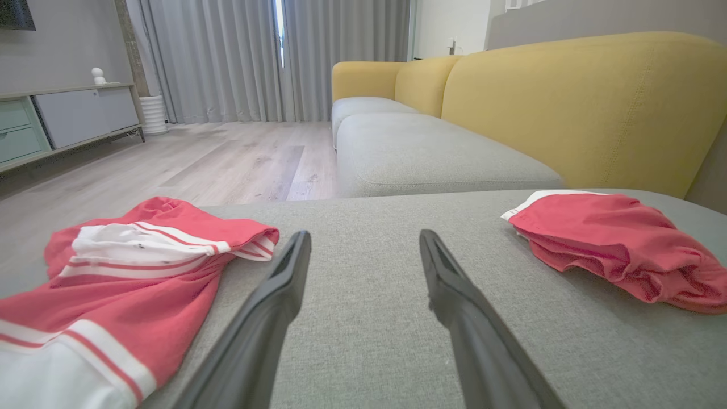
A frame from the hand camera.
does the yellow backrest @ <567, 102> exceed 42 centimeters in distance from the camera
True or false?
True

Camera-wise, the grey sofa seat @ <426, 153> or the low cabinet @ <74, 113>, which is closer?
grey sofa seat

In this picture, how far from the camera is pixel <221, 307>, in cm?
22.9

